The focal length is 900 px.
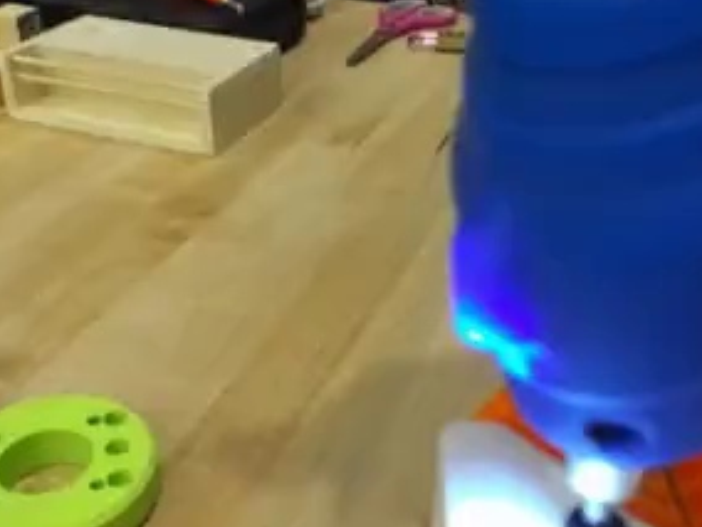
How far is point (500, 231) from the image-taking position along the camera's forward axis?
0.112 meters

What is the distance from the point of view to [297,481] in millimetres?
387

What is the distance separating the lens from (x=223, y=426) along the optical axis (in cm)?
41.7

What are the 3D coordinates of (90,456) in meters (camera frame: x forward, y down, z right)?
(0.383, 0.081, -0.109)

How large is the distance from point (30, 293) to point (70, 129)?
231 millimetres

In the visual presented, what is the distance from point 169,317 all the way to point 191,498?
0.136 m

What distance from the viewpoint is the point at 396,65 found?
2.767ft

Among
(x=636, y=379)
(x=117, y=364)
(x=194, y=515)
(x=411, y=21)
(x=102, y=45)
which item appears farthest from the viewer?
(x=411, y=21)

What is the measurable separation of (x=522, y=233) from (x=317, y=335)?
1.225ft

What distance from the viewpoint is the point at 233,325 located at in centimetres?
48.5

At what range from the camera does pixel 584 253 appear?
0.346 ft

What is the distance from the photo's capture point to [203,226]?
579 millimetres

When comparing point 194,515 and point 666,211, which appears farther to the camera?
point 194,515

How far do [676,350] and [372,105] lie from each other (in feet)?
2.171

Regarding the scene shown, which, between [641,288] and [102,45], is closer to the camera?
[641,288]

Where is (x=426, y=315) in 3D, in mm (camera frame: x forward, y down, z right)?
(494, 29, 42)

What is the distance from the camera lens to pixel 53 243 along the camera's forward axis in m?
0.560

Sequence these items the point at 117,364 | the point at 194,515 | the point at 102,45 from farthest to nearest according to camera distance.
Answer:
the point at 102,45, the point at 117,364, the point at 194,515

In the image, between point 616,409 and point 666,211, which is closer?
point 666,211

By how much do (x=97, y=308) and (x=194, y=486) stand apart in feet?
0.506

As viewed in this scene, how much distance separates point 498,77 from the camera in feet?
0.341

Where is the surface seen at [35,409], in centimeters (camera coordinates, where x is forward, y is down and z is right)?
(39.7, 6.4, -13.7)

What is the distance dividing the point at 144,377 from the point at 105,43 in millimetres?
367
